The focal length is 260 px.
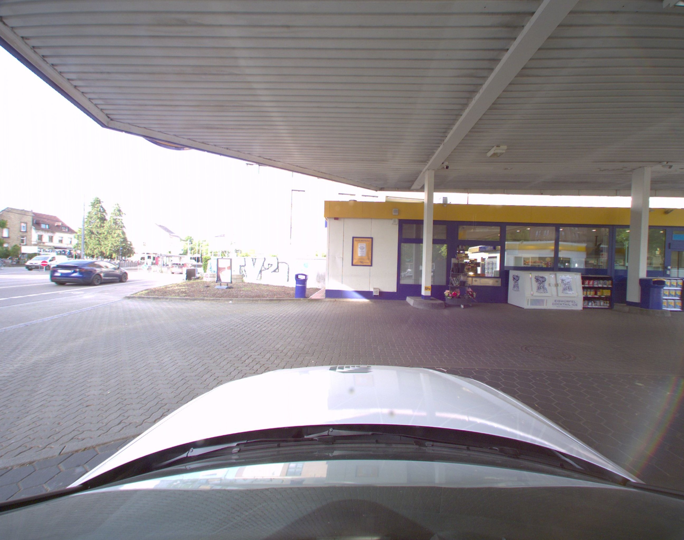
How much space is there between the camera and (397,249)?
30.7 ft

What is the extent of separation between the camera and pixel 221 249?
18665 millimetres

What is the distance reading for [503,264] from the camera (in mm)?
9211

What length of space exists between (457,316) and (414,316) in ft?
4.03

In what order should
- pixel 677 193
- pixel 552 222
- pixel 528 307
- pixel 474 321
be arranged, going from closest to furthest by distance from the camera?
pixel 474 321 → pixel 528 307 → pixel 552 222 → pixel 677 193

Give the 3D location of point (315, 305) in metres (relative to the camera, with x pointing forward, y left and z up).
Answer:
(8.49, 1.05, -1.21)

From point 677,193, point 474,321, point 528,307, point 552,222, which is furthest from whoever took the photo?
point 677,193

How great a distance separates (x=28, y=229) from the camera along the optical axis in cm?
6106

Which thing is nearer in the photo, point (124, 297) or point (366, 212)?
point (366, 212)

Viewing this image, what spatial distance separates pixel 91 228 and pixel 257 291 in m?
79.2

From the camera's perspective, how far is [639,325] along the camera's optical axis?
6462 mm

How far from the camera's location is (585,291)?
341 inches

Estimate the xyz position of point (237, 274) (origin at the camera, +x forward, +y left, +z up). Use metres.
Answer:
(19.24, 8.20, -0.42)

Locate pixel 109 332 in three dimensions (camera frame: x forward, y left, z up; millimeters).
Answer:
(5853, 5433, -1456)

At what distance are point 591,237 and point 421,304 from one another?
34.6 feet

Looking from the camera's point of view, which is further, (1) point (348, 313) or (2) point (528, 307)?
(2) point (528, 307)

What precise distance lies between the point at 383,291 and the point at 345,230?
8.61 ft

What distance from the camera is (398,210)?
919 centimetres

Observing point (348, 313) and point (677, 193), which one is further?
point (677, 193)

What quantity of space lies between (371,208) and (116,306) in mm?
10030

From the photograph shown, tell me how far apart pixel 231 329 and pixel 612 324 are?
31.1 ft

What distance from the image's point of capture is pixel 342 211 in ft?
30.5

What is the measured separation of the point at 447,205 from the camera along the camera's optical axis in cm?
915
